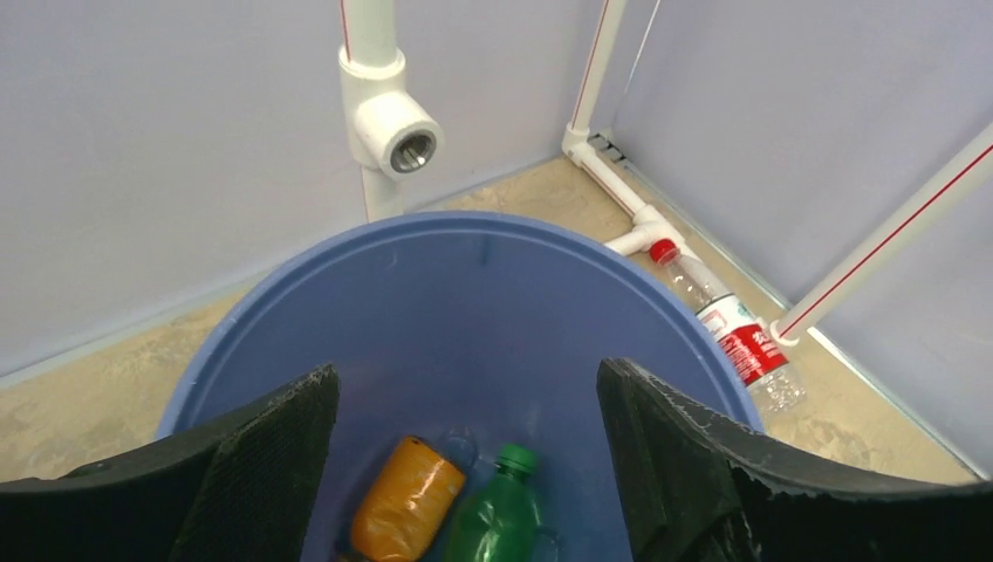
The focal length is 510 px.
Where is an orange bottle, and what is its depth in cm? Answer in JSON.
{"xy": [415, 488], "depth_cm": 34.6}
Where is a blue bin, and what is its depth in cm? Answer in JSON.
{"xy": [464, 309], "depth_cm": 31.5}
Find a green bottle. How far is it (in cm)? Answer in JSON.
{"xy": [494, 521], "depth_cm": 32.0}
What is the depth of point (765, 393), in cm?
50.6
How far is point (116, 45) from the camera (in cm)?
35.2
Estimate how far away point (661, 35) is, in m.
0.688
